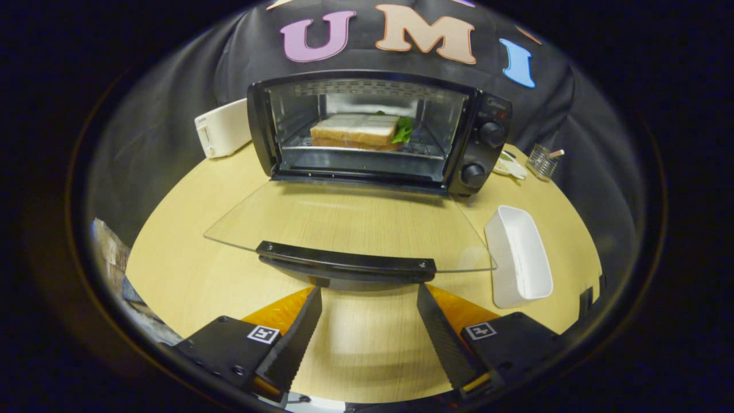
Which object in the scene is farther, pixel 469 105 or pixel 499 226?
pixel 499 226

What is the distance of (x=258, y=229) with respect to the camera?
8.92 inches

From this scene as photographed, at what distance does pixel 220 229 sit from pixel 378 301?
0.255 meters

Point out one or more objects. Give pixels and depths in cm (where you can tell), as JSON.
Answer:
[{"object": "toaster oven", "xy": [378, 129], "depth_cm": 20.9}, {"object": "wooden table", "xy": [189, 269]}, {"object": "door handle", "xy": [346, 259], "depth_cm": 13.8}, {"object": "glass door", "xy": [350, 221]}, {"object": "white tray", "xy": [519, 255], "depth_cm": 21.5}, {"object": "white toaster", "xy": [222, 127]}]

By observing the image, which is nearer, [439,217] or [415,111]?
[439,217]

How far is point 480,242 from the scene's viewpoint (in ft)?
0.767

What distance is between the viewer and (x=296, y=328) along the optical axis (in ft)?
0.252

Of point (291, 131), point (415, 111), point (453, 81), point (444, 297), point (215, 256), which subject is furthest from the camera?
point (415, 111)

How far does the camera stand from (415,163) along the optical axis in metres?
0.300

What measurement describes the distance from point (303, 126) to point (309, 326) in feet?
1.169

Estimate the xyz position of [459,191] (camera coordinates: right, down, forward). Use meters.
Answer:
(0.137, -0.039, 0.270)

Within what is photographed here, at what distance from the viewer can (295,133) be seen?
28.1cm

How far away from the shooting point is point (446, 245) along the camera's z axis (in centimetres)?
22.9

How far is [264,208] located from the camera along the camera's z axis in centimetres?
25.1

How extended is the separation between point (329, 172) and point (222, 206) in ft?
0.670

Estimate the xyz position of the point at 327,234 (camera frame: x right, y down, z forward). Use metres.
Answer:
(-0.056, 0.029, 0.230)

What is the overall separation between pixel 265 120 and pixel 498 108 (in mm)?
299

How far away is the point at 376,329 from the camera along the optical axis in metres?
0.151
